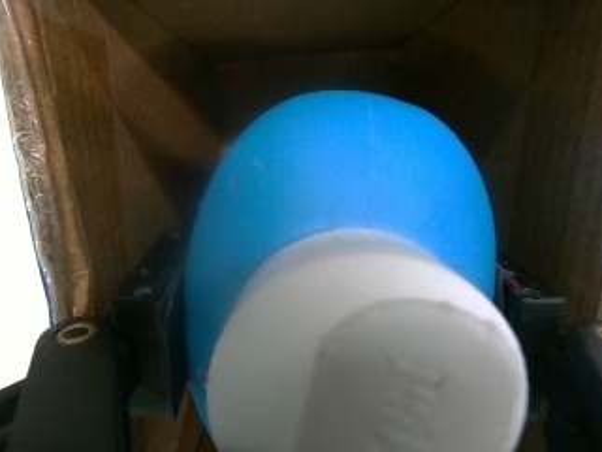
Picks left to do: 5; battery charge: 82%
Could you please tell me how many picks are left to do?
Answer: There are 5 picks left to do.
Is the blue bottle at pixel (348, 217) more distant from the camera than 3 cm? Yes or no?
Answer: Yes.
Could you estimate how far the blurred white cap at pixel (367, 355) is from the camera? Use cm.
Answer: 5
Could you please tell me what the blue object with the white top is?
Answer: A bottle
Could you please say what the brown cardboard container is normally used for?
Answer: Storing or shipping things
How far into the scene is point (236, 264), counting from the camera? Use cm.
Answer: 7
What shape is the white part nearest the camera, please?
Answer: The white part is round.
